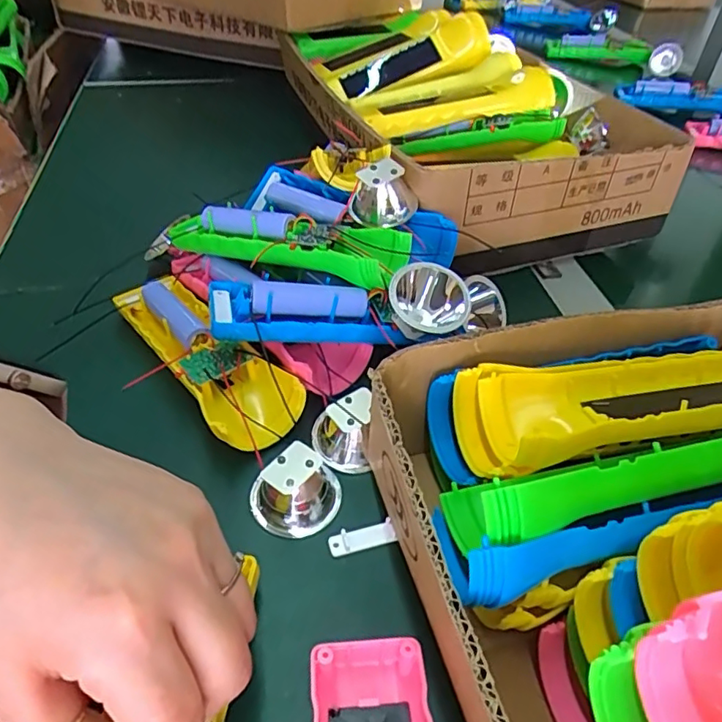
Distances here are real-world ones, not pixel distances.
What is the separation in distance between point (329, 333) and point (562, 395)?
127 millimetres

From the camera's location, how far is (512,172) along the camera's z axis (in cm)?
34.6

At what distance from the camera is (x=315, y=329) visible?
30.4 cm

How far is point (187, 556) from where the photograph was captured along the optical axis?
16.8 centimetres

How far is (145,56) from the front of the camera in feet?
2.261

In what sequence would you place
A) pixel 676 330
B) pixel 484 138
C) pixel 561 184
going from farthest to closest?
pixel 484 138
pixel 561 184
pixel 676 330

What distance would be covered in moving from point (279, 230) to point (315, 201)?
0.140 ft

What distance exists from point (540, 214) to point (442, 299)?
13.0 centimetres

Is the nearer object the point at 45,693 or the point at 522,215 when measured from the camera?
the point at 45,693

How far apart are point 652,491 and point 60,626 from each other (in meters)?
0.189

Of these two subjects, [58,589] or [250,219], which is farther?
[250,219]

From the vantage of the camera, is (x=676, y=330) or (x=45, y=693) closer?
(x=45, y=693)

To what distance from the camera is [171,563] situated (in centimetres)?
16.3

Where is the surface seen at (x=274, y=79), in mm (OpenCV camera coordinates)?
(-97, -316, 630)

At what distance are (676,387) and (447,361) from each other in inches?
4.14

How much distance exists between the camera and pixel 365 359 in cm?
33.0

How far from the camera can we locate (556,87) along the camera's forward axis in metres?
0.446

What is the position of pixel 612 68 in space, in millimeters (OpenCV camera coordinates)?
(357, -416, 798)

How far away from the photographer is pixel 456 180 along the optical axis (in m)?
0.348

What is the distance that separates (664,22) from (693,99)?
18.92 inches

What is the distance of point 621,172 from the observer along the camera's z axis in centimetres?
36.9

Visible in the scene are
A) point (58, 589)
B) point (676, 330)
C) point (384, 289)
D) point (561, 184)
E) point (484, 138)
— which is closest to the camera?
point (58, 589)

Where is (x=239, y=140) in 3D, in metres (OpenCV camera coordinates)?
(-0.130, -0.236, 0.603)
